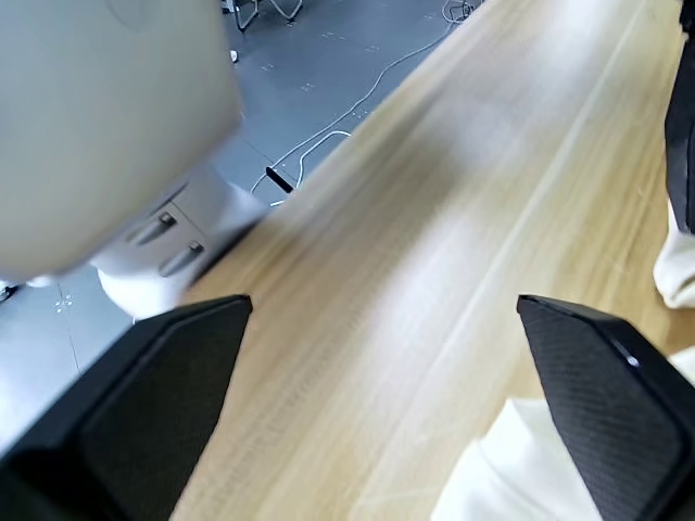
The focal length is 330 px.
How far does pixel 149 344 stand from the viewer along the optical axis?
6.3 centimetres

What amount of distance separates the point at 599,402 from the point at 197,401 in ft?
0.27

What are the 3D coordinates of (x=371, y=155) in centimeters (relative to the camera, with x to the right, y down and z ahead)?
(1.2, -8.4, 22.5)

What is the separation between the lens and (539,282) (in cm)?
15.5

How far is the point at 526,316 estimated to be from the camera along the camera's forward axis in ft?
0.31

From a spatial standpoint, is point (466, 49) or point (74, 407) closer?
point (74, 407)

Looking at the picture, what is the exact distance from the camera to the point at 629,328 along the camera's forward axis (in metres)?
0.07

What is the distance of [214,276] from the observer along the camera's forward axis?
7.77 inches

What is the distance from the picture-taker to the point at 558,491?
0.10 m

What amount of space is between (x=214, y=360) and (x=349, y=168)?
0.17 m

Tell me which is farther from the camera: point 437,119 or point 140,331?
point 437,119

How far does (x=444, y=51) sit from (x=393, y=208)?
182 millimetres

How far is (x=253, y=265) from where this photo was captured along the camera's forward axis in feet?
0.64

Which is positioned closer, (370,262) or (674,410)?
(674,410)

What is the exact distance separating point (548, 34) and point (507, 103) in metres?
0.10

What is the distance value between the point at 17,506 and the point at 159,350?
27 mm

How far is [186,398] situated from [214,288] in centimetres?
13.5

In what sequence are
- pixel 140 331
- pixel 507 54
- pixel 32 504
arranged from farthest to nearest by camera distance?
pixel 507 54 > pixel 140 331 > pixel 32 504

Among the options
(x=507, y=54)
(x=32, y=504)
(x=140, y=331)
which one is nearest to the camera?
(x=32, y=504)

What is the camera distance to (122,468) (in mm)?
53

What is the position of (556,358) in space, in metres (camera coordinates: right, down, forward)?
(0.049, 0.019, 0.080)

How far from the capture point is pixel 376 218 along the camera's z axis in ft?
0.64

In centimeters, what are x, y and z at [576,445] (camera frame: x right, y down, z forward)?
(4.8, 3.6, 7.1)
